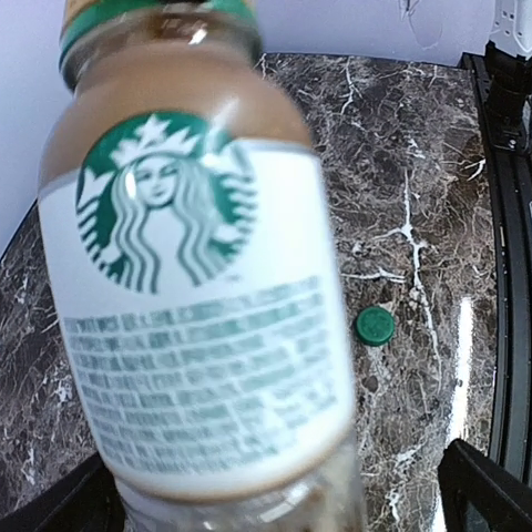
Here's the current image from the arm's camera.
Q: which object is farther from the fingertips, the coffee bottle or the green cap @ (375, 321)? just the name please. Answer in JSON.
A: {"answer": "green cap"}
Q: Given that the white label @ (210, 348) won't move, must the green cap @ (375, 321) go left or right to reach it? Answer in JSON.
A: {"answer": "left"}
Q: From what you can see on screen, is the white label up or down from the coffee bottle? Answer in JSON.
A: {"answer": "down"}
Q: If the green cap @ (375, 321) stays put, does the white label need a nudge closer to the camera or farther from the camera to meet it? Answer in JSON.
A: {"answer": "farther"}
